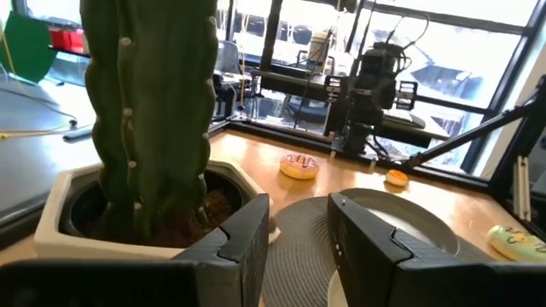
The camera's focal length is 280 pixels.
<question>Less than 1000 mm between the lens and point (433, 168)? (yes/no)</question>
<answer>Yes.</answer>
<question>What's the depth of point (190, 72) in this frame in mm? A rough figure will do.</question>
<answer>128</answer>
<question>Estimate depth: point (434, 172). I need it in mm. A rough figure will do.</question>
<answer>709</answer>
